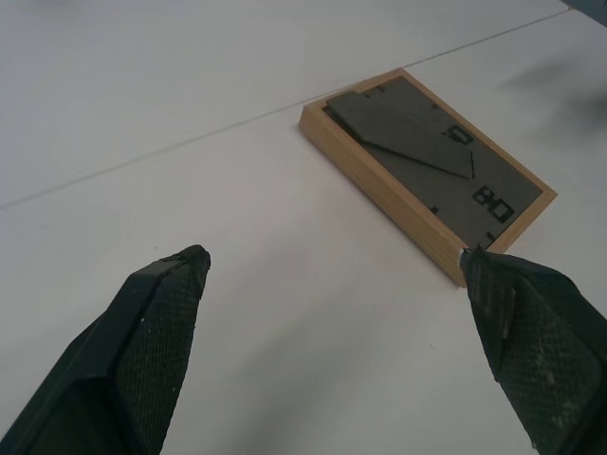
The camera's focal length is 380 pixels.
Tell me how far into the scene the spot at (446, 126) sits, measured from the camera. 0.288 m
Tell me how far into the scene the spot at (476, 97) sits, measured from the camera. 0.360 m
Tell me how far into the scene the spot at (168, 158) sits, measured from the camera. 0.243 m
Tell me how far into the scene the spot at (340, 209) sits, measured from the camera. 0.248 m
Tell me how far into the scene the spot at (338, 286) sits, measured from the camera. 0.217 m
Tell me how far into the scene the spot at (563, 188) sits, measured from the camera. 0.312 m
